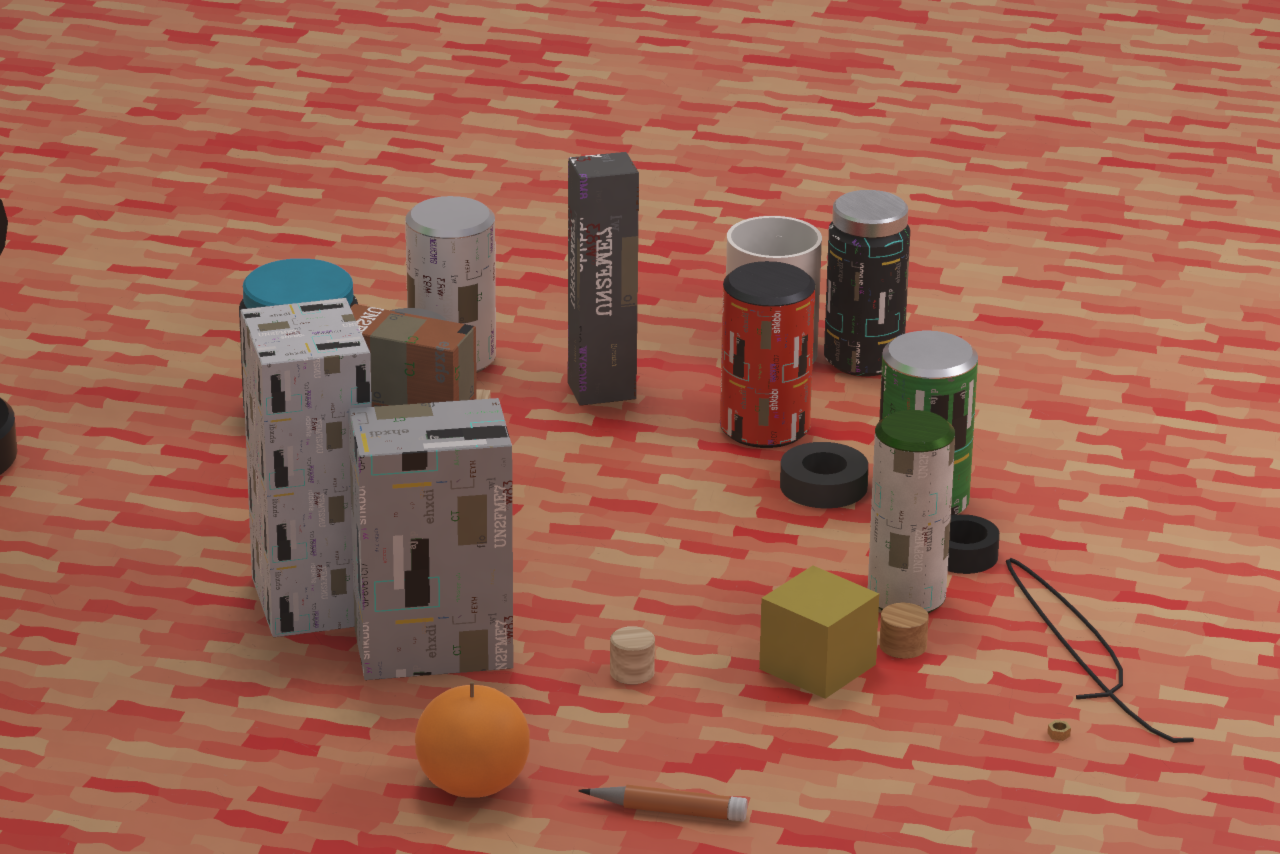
The distance from the camera to the point at (539,155) is 3.25 metres.
The point at (420,299) is at a depth of 2.87 metres.
Between the point at (237,395) and the point at (73,42), the one closer to the camera is the point at (237,395).
The picture puts the cylinder near (632,655) at a depth of 2.52 metres.
